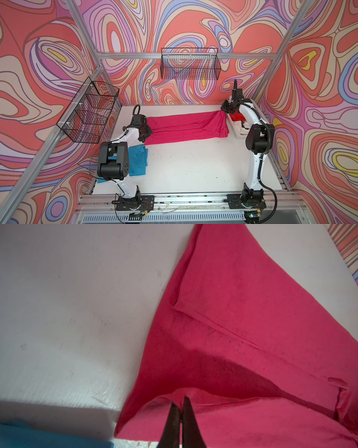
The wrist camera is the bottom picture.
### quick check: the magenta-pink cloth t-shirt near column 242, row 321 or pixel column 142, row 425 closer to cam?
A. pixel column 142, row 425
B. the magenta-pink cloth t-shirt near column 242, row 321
A.

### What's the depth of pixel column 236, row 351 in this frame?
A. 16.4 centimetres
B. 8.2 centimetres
A.

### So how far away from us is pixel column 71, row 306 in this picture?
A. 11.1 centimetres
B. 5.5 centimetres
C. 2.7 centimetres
A.

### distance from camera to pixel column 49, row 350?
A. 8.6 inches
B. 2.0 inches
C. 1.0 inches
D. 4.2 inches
D.

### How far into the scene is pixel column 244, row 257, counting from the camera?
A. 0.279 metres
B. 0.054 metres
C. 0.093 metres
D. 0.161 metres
D.

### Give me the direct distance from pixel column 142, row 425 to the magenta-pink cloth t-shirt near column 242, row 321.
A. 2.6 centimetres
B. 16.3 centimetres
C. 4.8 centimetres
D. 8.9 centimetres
B.

